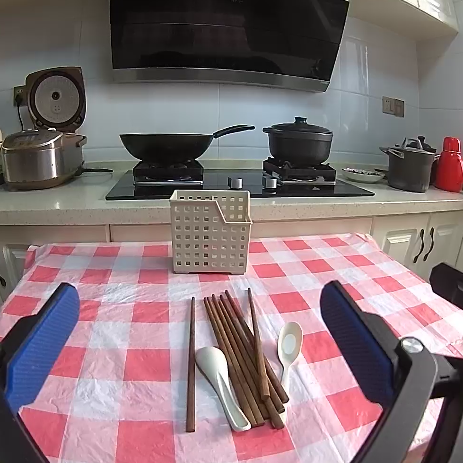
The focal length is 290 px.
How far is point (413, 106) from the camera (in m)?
1.295
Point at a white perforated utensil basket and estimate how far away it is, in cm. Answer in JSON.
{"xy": [210, 223], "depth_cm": 52.3}
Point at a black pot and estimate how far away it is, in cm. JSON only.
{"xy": [297, 143], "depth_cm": 89.5}
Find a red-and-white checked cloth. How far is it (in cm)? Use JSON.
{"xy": [108, 414], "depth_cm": 23.8}
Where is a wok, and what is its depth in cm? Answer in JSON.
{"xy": [163, 149], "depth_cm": 84.1}
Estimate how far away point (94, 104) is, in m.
1.137
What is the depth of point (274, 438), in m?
0.212
